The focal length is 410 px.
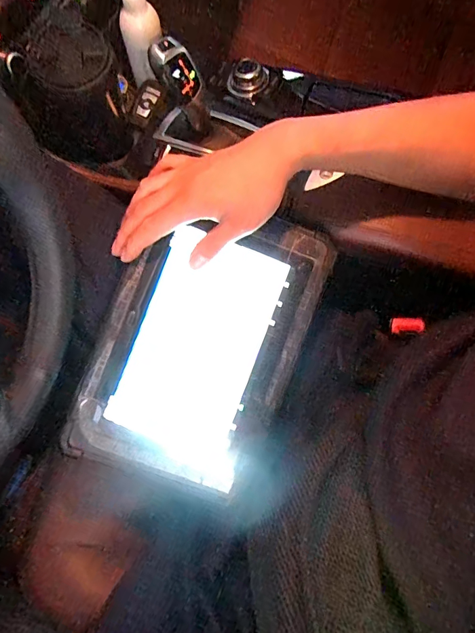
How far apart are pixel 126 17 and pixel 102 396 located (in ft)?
1.563

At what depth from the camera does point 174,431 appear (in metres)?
0.439

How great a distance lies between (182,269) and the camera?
0.445 m

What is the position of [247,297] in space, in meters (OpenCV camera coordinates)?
(0.011, -0.020, 0.452)

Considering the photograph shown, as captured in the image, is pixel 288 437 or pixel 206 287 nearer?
pixel 288 437

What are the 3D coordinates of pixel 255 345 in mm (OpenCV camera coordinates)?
(19, 31, 443)

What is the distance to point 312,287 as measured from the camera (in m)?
0.444

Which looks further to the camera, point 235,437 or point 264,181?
point 235,437

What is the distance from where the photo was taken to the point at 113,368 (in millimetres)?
428

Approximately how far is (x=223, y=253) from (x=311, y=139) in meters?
0.143

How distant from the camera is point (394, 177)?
415 mm

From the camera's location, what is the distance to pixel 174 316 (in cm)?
44.5

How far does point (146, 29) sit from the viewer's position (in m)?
0.534

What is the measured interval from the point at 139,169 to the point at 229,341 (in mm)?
326

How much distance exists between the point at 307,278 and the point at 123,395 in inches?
9.12

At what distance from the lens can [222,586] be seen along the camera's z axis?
1.334 ft

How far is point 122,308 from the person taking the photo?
0.429 m

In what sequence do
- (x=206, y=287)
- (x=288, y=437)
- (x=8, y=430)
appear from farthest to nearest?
(x=206, y=287), (x=288, y=437), (x=8, y=430)

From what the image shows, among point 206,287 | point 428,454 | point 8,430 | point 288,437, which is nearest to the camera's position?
point 428,454

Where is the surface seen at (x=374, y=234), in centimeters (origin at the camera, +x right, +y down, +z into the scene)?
(15.9, -9.6, 48.0)

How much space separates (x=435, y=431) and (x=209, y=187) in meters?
0.277

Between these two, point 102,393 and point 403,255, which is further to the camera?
point 403,255

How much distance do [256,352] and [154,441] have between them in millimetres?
144
